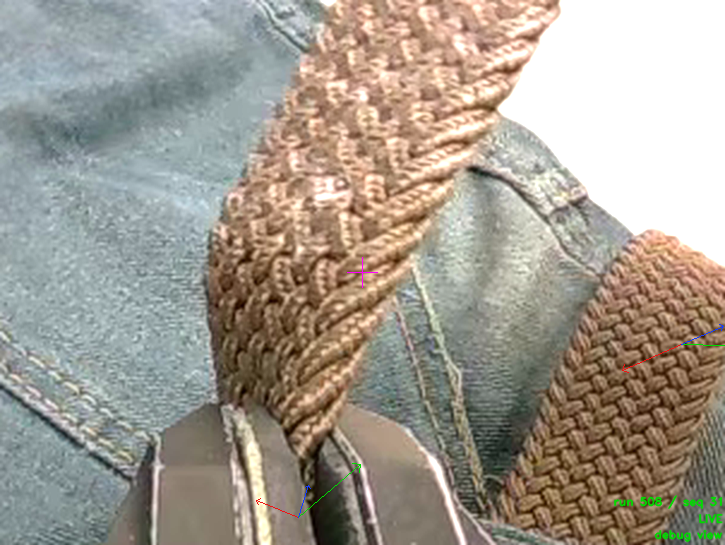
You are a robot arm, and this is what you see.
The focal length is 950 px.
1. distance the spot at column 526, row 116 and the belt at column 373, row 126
23.4 centimetres.
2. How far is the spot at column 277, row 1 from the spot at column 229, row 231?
20.9 centimetres.
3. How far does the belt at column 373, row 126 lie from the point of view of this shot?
9.2 centimetres.
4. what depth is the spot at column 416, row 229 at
8.5 centimetres.
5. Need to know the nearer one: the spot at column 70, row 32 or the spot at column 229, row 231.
The spot at column 229, row 231.
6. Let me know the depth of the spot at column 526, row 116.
31.7 centimetres.
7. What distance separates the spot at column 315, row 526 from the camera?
7.5 centimetres.
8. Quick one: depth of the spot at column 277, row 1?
29.1 centimetres.
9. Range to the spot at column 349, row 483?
7.4 centimetres.
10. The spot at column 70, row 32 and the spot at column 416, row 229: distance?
19.2 centimetres.
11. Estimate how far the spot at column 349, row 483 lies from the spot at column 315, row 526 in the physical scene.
0.5 centimetres.
